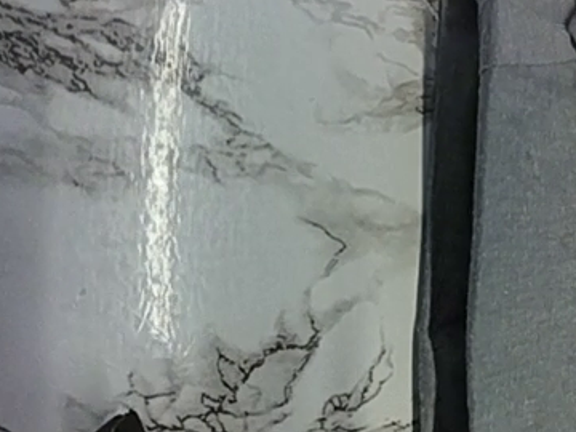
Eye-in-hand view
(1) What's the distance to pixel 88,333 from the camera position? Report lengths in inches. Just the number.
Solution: 5.1
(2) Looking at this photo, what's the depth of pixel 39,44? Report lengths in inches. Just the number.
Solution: 4.9
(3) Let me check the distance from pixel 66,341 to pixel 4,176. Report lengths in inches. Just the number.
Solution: 1.7
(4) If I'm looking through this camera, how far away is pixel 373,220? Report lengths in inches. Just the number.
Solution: 6.4
